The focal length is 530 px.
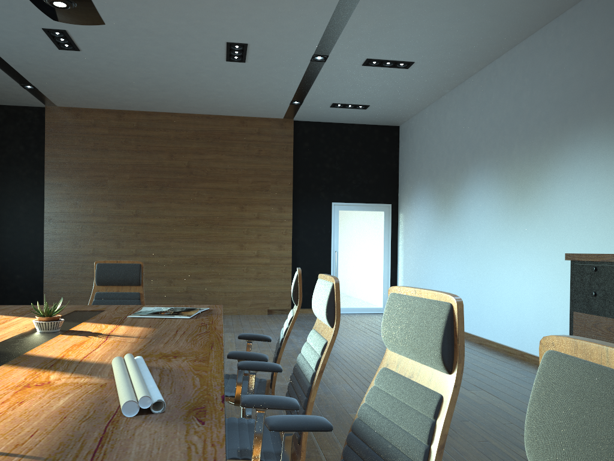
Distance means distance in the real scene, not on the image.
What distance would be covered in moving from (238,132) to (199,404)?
29.3 feet

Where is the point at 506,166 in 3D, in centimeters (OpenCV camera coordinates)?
(246, -109, 655)

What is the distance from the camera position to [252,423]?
8.11 feet

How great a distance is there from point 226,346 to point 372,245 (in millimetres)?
4628

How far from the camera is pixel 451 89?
26.6ft

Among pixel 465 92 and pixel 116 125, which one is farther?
pixel 116 125

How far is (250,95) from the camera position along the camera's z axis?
8.56 metres

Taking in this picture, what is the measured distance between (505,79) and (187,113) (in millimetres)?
5640

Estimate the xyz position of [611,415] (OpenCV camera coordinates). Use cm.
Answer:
(33, 18, 58)

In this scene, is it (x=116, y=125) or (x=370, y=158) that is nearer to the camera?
(x=116, y=125)

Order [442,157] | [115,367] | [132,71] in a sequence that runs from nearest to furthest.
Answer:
[115,367] < [132,71] < [442,157]

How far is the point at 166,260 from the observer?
9.74 metres

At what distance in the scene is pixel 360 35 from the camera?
614cm

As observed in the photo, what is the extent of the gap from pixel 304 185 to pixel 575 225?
5766mm

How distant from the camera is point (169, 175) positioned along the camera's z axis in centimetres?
973

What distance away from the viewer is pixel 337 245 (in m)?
10.3

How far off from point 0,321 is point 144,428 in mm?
2237

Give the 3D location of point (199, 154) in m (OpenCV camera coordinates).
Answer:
(-1.98, -1.86, 9.82)

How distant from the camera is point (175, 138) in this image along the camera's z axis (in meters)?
9.74

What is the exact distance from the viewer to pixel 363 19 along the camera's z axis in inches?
225

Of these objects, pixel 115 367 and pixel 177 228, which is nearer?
pixel 115 367

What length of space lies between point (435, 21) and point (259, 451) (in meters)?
5.20

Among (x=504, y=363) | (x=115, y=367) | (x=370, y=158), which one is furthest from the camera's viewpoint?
(x=370, y=158)
